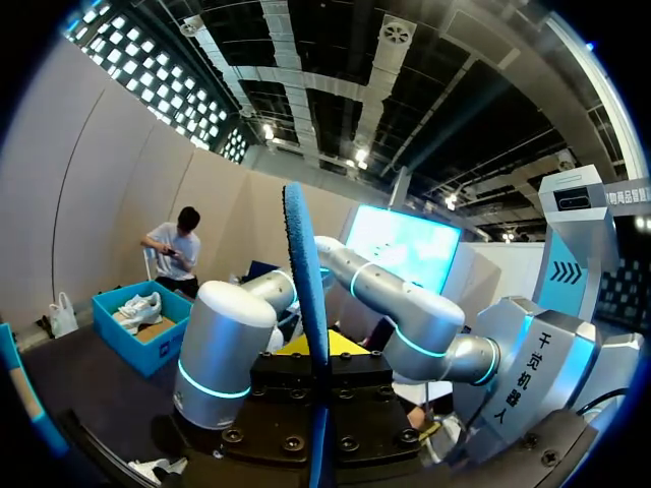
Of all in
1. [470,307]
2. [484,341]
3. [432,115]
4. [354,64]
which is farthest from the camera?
[432,115]

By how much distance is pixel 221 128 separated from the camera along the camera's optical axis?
5.383 metres

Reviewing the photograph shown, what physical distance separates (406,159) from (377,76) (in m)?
3.040

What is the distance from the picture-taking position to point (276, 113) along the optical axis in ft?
17.508

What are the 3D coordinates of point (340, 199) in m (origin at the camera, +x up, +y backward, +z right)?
(0.562, -2.429, 0.191)

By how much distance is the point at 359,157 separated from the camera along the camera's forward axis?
6041 millimetres

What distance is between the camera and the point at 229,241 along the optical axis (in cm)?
262.1

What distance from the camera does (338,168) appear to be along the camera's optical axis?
7.159m

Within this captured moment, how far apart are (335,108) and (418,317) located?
549.6 cm

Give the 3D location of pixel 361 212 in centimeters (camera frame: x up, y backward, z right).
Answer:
(36.0, -212.7, 38.2)

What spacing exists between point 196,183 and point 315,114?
413.5cm

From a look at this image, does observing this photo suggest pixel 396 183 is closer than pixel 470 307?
No

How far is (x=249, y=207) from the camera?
2620 mm

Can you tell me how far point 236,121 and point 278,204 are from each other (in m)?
5.260

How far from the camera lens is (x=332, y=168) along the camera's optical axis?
23.578 ft

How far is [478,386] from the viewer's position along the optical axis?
1.157 ft

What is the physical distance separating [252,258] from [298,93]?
3837mm

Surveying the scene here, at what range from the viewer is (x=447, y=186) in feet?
19.084

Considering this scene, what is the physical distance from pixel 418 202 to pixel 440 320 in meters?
7.375

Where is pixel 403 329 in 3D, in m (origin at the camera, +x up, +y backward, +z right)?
(-0.151, -0.361, 0.148)

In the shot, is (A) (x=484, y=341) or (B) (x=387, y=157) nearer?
(A) (x=484, y=341)

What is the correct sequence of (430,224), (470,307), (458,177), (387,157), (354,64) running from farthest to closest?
(387,157) → (458,177) → (354,64) → (470,307) → (430,224)
